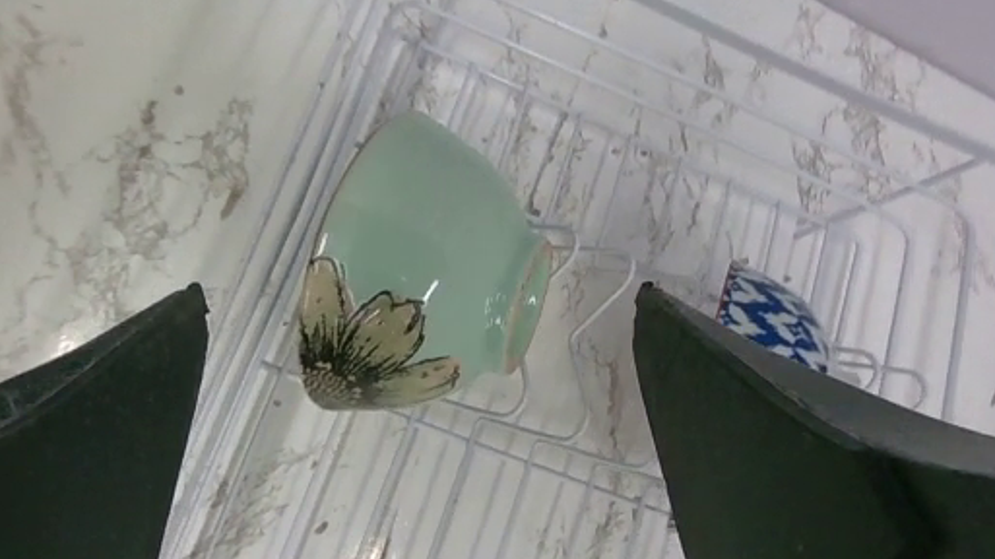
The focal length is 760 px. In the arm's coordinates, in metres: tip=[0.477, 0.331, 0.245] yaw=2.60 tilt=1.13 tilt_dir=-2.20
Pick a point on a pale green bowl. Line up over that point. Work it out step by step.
Pale green bowl: at (427, 270)
Where the gripper would land: (359, 348)
Gap right in the picture ≈ 0.021 m
Gap up in the picture ≈ 0.025 m
Picture right, in the arm's axes = (cos(yaw), sin(yaw)) = (cos(2.60), sin(2.60)) = (-0.857, 0.516)
Picture up, in the arm's axes = (-sin(yaw), cos(yaw)) = (-0.516, -0.857)
Move = gap right × picture right + gap up × picture up = 0.021 × (-0.857, 0.516) + 0.025 × (-0.516, -0.857) = (-0.031, -0.011) m
Goal = tip + move = (0.477, 0.331) + (-0.031, -0.011) = (0.446, 0.320) m
Length of the move = √((-0.031)² + (-0.011)²) = 0.033 m
Lined up before moving (within 0.02 m)? 0.033 ≥ 0.02, so no
